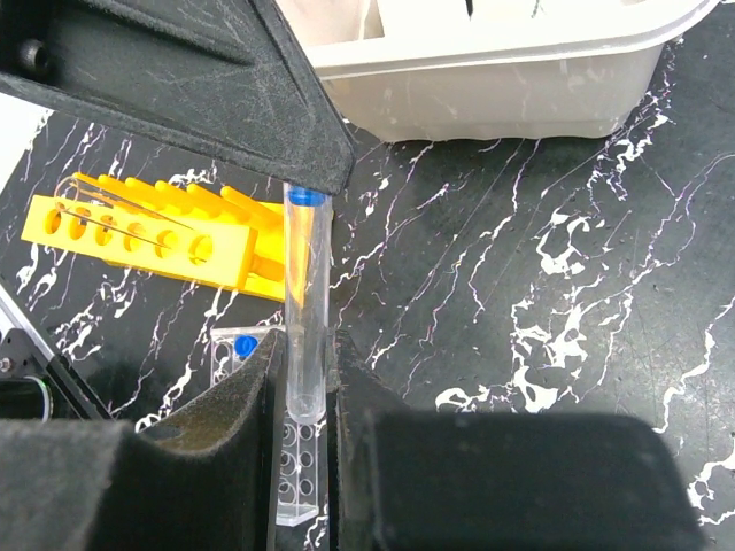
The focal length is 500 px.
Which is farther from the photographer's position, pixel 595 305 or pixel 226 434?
pixel 595 305

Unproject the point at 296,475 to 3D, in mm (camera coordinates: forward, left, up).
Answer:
(355, 52, -145)

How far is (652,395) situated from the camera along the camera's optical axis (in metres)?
0.289

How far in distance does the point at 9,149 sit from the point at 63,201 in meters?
0.302

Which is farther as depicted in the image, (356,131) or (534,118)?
(356,131)

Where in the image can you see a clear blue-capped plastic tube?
(308,287)

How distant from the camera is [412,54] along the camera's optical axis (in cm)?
22.0

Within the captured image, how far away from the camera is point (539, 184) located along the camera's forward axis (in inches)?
13.16

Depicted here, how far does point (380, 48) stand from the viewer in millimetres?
226

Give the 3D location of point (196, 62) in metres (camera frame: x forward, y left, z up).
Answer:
(0.111, 0.039, 0.049)

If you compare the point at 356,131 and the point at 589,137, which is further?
the point at 356,131

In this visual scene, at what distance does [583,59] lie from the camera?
213 mm

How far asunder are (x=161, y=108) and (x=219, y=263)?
20.3 cm

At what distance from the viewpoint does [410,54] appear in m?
0.220

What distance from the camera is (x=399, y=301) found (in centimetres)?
35.5

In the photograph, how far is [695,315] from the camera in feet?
0.946

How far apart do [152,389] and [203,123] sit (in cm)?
37.3

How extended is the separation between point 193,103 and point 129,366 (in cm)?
39.4
